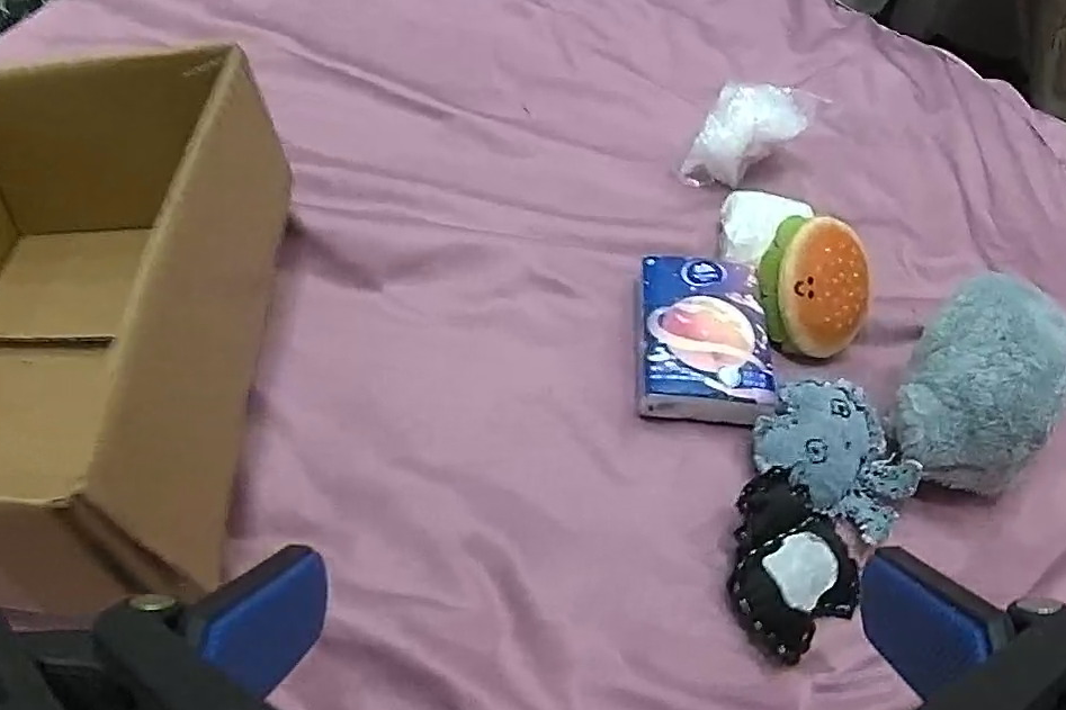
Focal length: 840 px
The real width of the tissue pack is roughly 51 mm.
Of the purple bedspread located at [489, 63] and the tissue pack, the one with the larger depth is the purple bedspread.
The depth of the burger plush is 337 mm.
